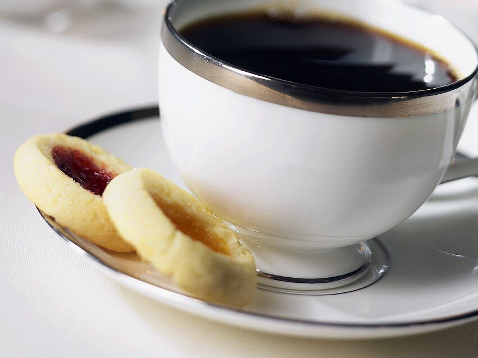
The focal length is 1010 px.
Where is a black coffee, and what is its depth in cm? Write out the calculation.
Location: (319, 52)
Edges: (181, 30), (454, 74)
Apparent size = sqrt((454 - 181)**2 + (74 - 30)**2) = 277 px
Real size ~ 8.5 cm
Distance = focal length * real size / apparent size = 1010 * 8.5 / 277 = 31.0 cm
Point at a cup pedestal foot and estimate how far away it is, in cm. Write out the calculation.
Location: (318, 267)
Edges: (256, 267), (388, 265)
Apparent size = sqrt((388 - 256)**2 + (267 - 265)**2) = 132 px
Real size ~ 3.7 cm
Distance = focal length * real size / apparent size = 1010 * 3.7 / 132 = 28.3 cm
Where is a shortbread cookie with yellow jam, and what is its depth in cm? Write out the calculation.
Location: (181, 237)
Edges: (112, 180), (251, 295)
Apparent size = sqrt((251 - 112)**2 + (295 - 180)**2) = 180 px
Real size ~ 4.4 cm
Distance = focal length * real size / apparent size = 1010 * 4.4 / 180 = 24.7 cm
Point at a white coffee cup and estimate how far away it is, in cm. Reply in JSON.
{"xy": [319, 133], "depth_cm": 25.4}
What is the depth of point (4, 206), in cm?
29.2
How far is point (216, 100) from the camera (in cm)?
26.0
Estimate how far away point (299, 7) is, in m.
0.333
